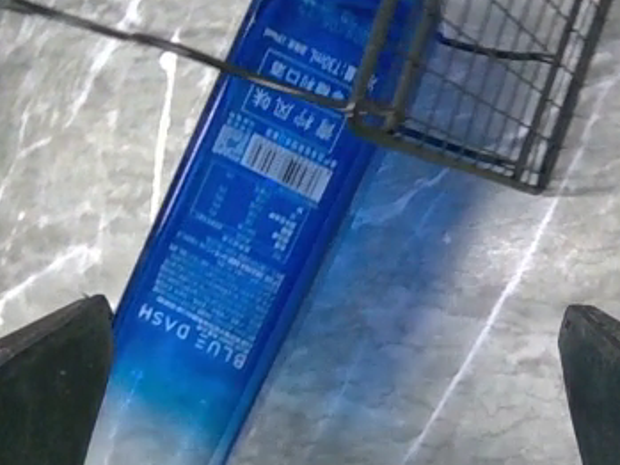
In camera coordinates, the spot at pixel (564, 288) has a depth of 29.1cm.
The range from the camera to the spot at pixel (361, 121) is 17.6cm.
The depth at the spot at pixel (258, 453) is 36.3cm.
From the look of it, the spot at pixel (253, 293) is 26.6cm from the camera.
From where the picture was taken, the spot at pixel (128, 407) is about 28.3cm away.
Relative to the camera, the spot at pixel (363, 0) sits at a depth of 25.1cm.
